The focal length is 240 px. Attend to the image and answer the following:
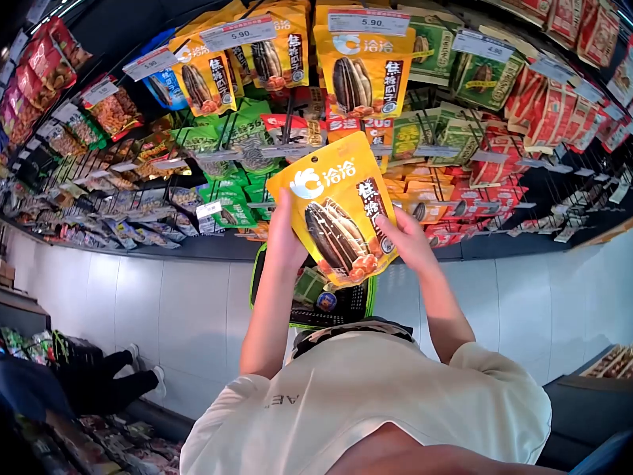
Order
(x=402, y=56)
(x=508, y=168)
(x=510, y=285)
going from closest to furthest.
(x=402, y=56) < (x=508, y=168) < (x=510, y=285)

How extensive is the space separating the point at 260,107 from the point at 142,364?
1.91m

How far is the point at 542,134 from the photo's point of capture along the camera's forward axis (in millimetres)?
320

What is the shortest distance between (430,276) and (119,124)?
81.3 cm

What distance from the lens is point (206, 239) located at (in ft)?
4.83

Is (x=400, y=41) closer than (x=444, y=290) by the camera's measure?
Yes

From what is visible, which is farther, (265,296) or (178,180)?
(178,180)

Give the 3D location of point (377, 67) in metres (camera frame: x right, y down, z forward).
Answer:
(0.098, -0.276, 0.317)

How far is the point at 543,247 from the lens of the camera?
114.5cm

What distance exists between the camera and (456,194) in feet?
2.60

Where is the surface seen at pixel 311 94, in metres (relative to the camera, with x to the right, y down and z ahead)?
(-0.019, -0.415, 0.618)

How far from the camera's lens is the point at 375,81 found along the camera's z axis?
344 millimetres

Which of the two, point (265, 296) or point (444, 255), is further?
point (444, 255)

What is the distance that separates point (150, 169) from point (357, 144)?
2.804 feet

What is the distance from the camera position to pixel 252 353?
36.1 cm

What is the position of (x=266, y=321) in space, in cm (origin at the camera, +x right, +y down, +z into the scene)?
(-7.8, 13.2, 36.2)

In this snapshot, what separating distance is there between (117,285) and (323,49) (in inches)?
85.46

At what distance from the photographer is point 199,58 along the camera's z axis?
1.162 feet

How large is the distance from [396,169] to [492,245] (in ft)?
3.11

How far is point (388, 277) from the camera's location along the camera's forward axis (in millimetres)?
1367

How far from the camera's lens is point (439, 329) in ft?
1.25

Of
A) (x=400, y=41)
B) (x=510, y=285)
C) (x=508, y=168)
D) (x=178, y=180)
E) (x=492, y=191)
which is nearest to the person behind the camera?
(x=400, y=41)

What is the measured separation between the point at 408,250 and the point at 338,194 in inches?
5.41
